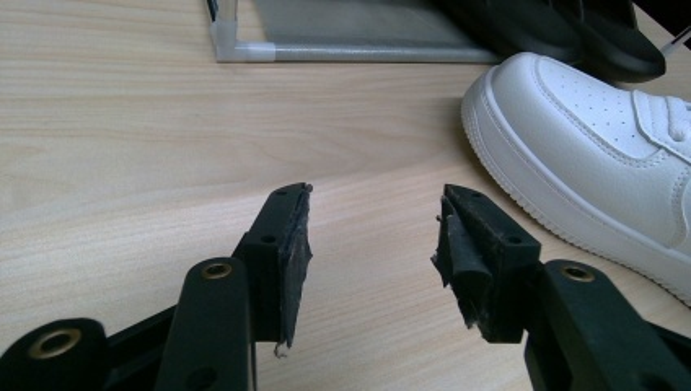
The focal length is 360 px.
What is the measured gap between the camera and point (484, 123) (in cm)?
20.7

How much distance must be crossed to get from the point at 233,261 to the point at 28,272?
110 millimetres

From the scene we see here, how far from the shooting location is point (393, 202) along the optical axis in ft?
0.64

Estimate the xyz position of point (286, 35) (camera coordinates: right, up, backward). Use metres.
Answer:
(-0.041, 0.110, -0.241)

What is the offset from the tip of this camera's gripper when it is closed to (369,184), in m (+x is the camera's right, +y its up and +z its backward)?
(0.003, 0.013, -0.082)

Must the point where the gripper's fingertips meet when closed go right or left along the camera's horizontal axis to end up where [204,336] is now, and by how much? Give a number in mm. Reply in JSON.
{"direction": "left", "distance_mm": 31}

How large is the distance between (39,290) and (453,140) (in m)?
0.23

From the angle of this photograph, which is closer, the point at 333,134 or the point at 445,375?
the point at 445,375

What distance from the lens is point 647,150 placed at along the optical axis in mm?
178

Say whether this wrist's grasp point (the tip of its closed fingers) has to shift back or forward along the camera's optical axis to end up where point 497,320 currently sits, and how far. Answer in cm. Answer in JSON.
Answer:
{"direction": "back", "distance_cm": 3.9}

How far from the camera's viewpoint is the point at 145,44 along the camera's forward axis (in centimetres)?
20.4

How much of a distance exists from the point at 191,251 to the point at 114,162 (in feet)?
0.19

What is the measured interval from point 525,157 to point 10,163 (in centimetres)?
24.7

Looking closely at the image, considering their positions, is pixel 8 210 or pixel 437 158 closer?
pixel 8 210

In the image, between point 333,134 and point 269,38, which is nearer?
point 333,134

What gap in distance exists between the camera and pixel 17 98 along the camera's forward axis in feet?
0.54

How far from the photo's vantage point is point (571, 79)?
20.0 cm

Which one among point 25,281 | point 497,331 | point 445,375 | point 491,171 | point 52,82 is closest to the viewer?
point 497,331

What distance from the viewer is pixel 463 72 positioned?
287 mm

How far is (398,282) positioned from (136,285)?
11.2 centimetres

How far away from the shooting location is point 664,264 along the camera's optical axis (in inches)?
7.67

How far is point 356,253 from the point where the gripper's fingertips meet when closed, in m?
0.06

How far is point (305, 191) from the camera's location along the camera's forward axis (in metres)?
0.10

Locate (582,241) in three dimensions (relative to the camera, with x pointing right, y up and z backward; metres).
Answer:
(0.142, -0.028, -0.210)

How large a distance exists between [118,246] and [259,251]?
0.334 feet

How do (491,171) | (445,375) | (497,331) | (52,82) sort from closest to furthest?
1. (497,331)
2. (445,375)
3. (52,82)
4. (491,171)

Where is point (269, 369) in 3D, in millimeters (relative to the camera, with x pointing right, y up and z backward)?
(-29, -66, -134)
